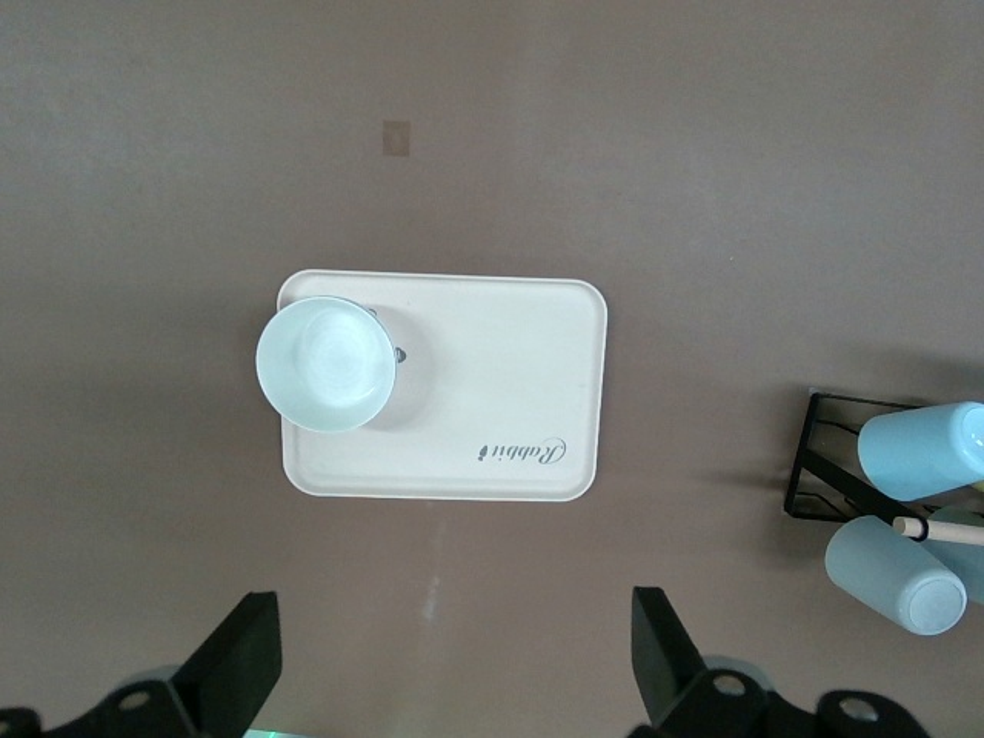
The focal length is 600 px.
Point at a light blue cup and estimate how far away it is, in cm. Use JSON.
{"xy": [326, 354], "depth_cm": 55.2}
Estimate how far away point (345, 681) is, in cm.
64.4
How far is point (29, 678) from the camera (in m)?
0.632
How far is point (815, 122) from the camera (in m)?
0.537
